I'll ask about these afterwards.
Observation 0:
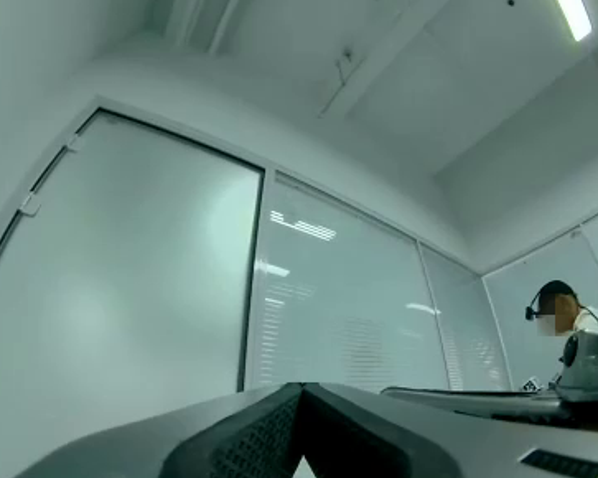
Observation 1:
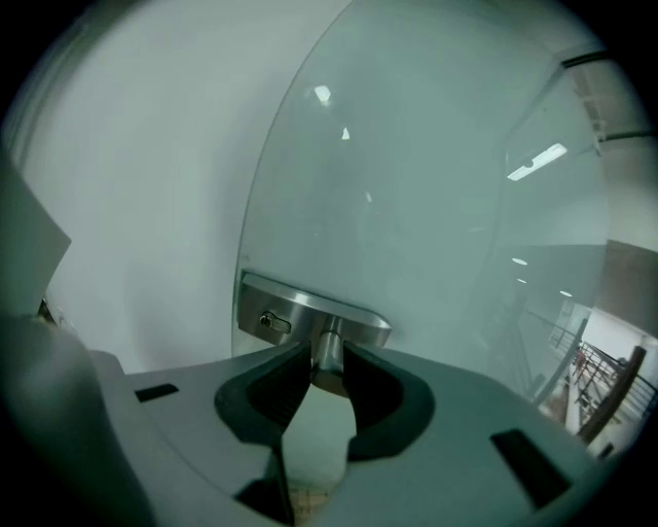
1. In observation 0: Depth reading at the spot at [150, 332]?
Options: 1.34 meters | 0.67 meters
0.67 meters
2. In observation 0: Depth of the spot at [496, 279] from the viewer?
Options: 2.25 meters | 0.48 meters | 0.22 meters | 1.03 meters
2.25 meters
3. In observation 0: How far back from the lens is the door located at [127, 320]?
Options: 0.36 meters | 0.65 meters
0.65 meters
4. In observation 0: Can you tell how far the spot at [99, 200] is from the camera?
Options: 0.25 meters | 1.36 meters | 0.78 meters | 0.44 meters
0.78 meters
